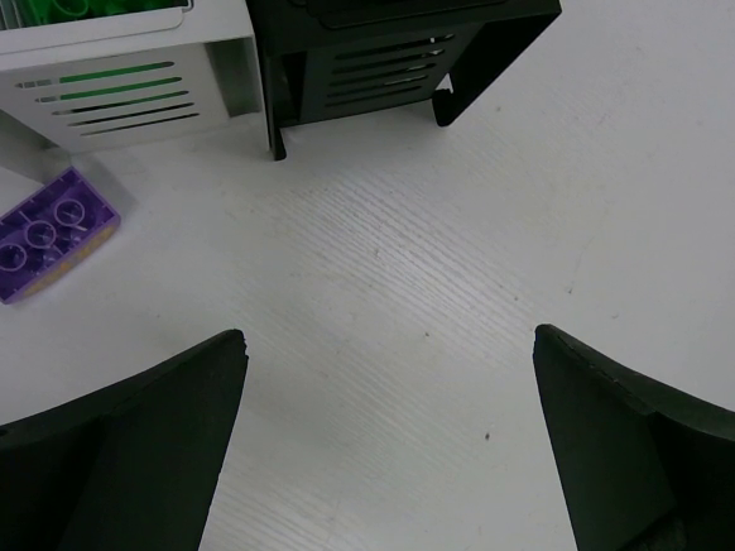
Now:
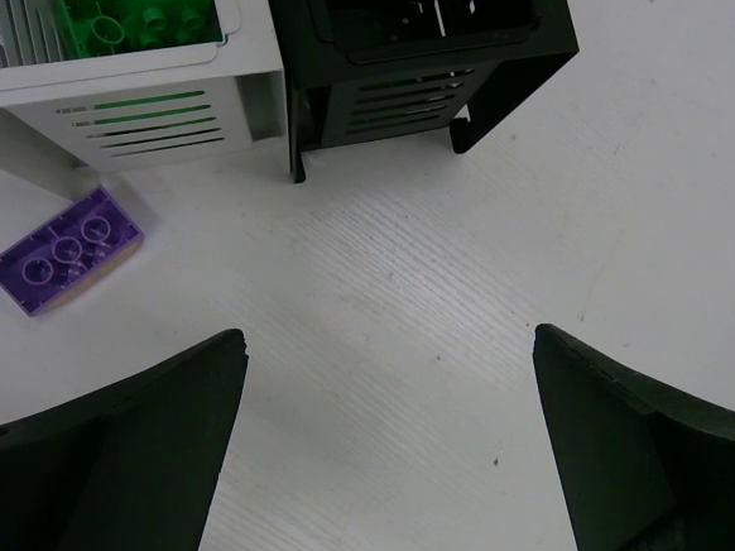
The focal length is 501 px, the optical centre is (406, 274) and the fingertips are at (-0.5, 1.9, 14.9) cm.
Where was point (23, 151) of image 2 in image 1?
out of view
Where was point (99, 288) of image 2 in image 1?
[76, 273]
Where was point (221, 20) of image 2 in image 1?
out of view
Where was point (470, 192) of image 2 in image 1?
[455, 166]
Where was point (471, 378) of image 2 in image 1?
[461, 354]
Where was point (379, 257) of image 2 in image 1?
[364, 234]
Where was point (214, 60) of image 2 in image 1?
[180, 25]
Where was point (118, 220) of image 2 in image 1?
[92, 202]
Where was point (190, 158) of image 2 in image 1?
[164, 137]
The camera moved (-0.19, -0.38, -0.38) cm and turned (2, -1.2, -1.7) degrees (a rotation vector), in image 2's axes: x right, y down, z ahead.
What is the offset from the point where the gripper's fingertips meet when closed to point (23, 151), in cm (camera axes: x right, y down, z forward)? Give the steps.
Same point in image 1: out of view, so can't triangulate
Estimated depth ≈ 19.7 cm
Right of the camera ≈ -15.3 cm
Down from the camera ≈ -4.9 cm
From the fingertips = (right, down, depth) − fingertips = (-15.3, -4.9, 19.7) − (-0.5, 1.9, 14.9) = (-14.8, -6.8, 4.8) cm
Between the fingers? no
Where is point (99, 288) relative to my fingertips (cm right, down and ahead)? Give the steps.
Same point in image 1: (76, 273)
Lens distortion: small
Corrected for the turn = (76, 273) rotated by (-2, 1.2, 1.7) degrees = (91, 281)
Disparity in x = 91 − 99 = -8 px, too small to triangulate
Estimated depth ≈ 26.0 cm
Right of the camera ≈ -16.2 cm
Down from the camera ≈ 0.8 cm
From the fingertips = (right, down, depth) − fingertips = (-16.2, 0.8, 26.0) − (-0.5, 1.9, 14.9) = (-15.7, -1.1, 11.1) cm
Between the fingers? no
